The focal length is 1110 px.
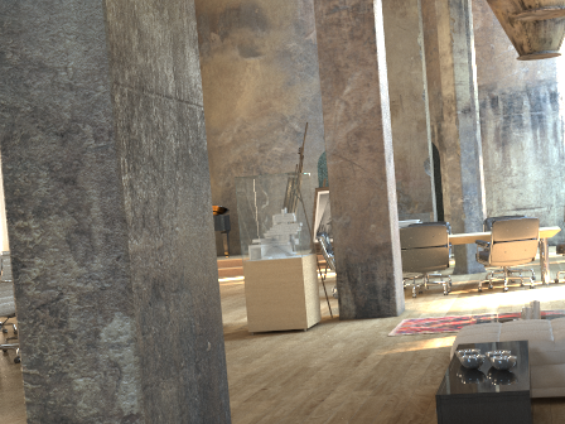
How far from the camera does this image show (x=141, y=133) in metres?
4.15

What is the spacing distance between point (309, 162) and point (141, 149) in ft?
70.5

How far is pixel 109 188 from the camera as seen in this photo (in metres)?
3.91

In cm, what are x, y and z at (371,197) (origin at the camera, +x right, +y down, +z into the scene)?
(92, -15, 1145)

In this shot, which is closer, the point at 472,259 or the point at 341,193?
the point at 341,193

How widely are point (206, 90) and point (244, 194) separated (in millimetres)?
15001

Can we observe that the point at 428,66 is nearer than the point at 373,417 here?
No

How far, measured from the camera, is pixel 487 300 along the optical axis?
12325 millimetres

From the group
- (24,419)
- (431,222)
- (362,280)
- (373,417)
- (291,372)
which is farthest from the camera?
(431,222)

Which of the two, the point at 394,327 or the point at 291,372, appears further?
the point at 394,327

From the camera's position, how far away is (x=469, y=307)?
38.6ft

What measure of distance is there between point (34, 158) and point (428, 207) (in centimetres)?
1465

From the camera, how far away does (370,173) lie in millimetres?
11449

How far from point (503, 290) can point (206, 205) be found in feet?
29.5

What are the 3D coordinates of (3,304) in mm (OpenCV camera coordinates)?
(-2557, 856, 10237)

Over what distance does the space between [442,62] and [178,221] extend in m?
13.5

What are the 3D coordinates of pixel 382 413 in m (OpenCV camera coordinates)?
(0.55, 1.11, 6.04)

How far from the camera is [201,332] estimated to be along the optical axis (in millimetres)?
4655

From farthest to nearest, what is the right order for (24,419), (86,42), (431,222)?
(431,222), (24,419), (86,42)

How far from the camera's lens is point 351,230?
37.7 ft

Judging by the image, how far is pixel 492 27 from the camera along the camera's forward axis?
79.8 feet

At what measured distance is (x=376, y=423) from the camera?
18.9ft

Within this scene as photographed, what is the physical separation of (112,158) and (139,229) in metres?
0.29
